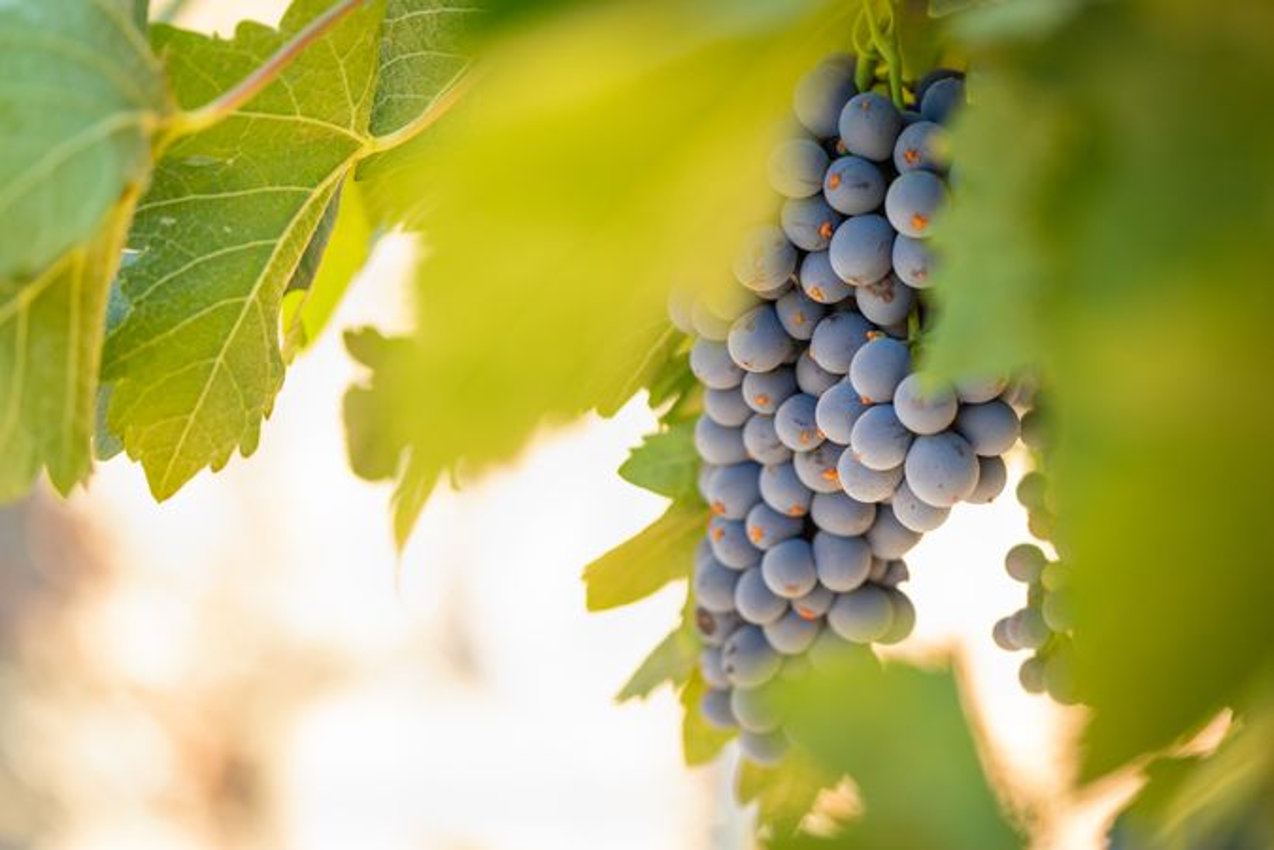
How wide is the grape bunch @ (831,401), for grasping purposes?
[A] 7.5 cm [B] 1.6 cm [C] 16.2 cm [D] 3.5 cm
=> A
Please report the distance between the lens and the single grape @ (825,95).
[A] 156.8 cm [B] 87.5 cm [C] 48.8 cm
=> C
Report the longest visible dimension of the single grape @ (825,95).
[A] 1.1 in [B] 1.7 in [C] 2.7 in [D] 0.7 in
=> D
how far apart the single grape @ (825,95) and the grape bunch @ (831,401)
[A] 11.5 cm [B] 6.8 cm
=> B
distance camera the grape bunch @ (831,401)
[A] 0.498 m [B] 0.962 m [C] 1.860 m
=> A
